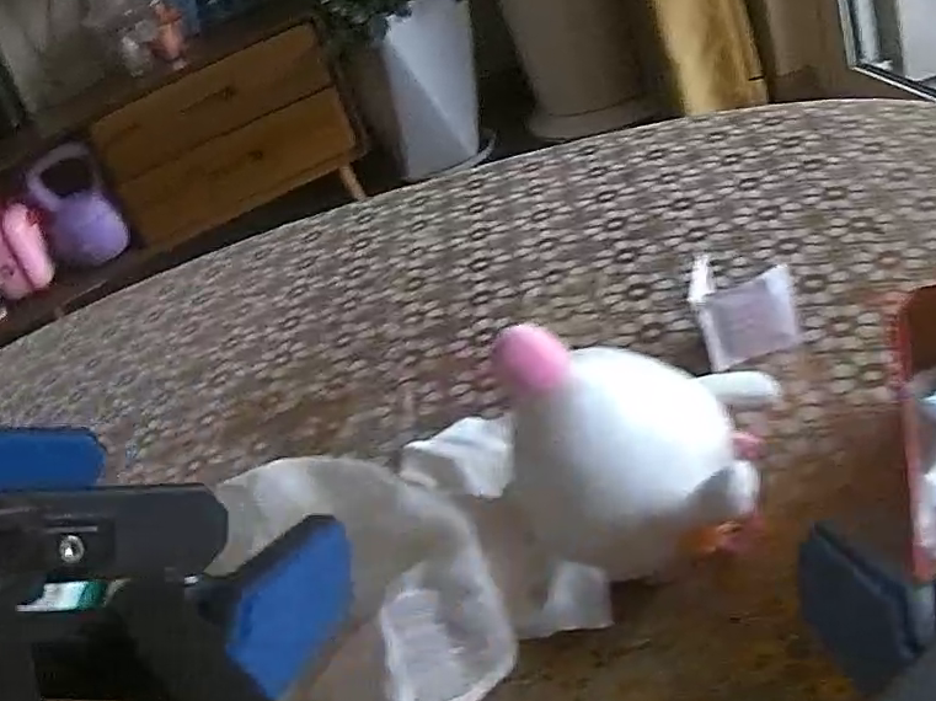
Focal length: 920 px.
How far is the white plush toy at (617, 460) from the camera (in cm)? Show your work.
Physical size ≈ 8.2 cm
Edges: (595, 566), (640, 356)
Size in the image = √((640 - 595)² + (566 - 356)²) = 215 px
Distance = focal length × physical size / size in the image = 920 × 8.2 / 215 = 35.1 cm
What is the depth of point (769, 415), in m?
0.419
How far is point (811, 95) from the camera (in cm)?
172.3
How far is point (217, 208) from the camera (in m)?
1.710
